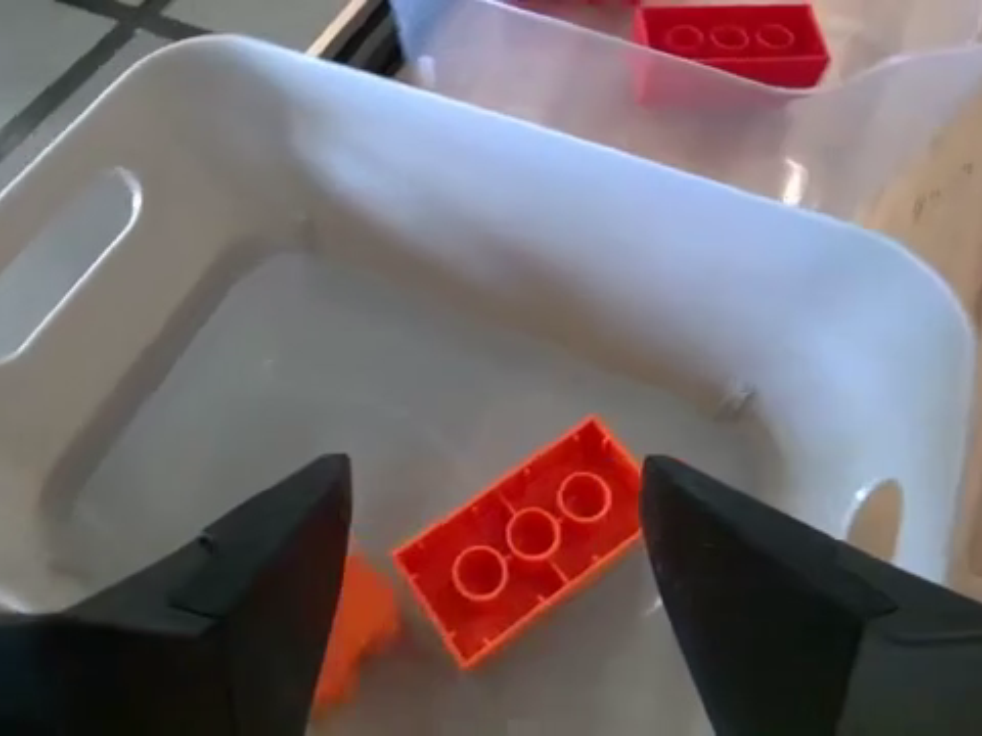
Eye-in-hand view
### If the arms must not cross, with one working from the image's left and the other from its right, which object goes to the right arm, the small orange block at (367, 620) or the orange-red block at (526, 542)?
the orange-red block

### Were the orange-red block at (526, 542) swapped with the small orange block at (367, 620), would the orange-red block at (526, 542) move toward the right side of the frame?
no

